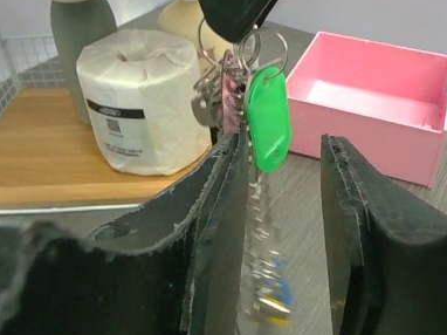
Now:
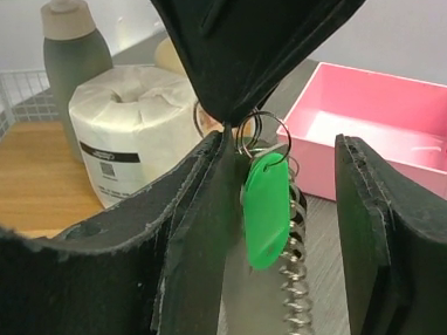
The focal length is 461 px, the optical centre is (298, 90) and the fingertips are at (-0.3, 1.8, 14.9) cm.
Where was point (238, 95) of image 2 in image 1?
[239, 8]
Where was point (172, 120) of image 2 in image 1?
[176, 77]
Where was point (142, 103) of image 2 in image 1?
[146, 62]
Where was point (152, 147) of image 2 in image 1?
[157, 103]
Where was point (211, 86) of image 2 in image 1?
out of view
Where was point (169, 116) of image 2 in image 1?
[173, 74]
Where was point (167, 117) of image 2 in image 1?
[172, 75]
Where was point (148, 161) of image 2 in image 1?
[152, 117]
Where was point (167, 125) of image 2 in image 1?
[172, 83]
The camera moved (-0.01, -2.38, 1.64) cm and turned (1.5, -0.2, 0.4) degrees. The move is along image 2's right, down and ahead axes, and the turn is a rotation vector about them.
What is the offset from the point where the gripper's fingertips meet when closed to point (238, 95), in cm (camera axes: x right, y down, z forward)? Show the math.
In image 1: (239, 8)
Lens distortion: small
Without the rotation = (239, 8) rotated by (-1.5, 0.2, -0.4) degrees = (240, 21)
Shift in y = 21 − 95 = -74 px
Pixels from centre = 21 − 90 = -69 px
Depth = (focal length × move down − pixels from centre × move ahead) ÷ shift = (461 × (-2.38) − (-69) × 1.64) ÷ (-74) = (-1097.18 − (-113.16)) ÷ (-74) = -984.02 ÷ (-74) = 13.3 cm
Right of the camera = (x − centre x) × depth ÷ focal length = (238 − 298) × 13.3 ÷ 461 = -1.7 cm
Down from the camera = (y − centre y) × depth ÷ focal length = (95 − 90) × 13.3 ÷ 461 = 0.1 cm
Offset = (right, down, depth) − fingertips = (-1.7, 0.1, 13.3) − (-0.3, 1.8, 14.9) = (-1.4, -1.7, -1.6) cm
Between the fingers? no
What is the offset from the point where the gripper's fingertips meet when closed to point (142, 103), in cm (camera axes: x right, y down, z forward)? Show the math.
In image 1: (146, 62)
Lens distortion: small
Without the rotation = (146, 62) rotated by (-1.5, 0.2, -0.4) degrees = (148, 75)
Shift in y = 75 − 103 = -28 px
Pixels from centre = 75 − 90 = -15 px
Depth = (focal length × move down − pixels from centre × move ahead) ÷ shift = (461 × (-2.38) − (-15) × 1.64) ÷ (-28) = (-1097.18 − (-24.6)) ÷ (-28) = -1072.58 ÷ (-28) = 38.3 cm
Right of the camera = (x − centre x) × depth ÷ focal length = (142 − 298) × 38.3 ÷ 461 = -13.0 cm
Down from the camera = (y − centre y) × depth ÷ focal length = (103 − 90) × 38.3 ÷ 461 = 1.1 cm
Offset = (right, down, depth) − fingertips = (-13.0, 1.1, 38.3) − (-0.3, 1.8, 14.9) = (-12.7, -0.7, 23.4) cm
Between the fingers? no
